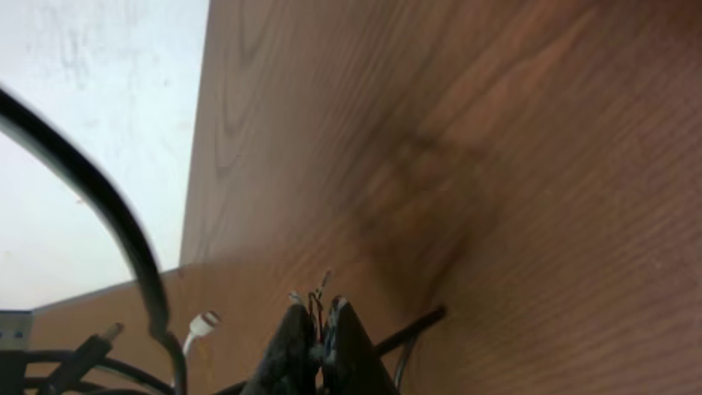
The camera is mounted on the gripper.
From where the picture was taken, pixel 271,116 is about 43.0 cm away.
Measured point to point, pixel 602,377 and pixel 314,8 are 26.5 cm apart.
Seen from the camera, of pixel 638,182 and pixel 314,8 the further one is pixel 314,8.
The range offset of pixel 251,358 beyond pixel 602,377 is 45.3 cm.
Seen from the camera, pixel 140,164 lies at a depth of 68.1 cm.
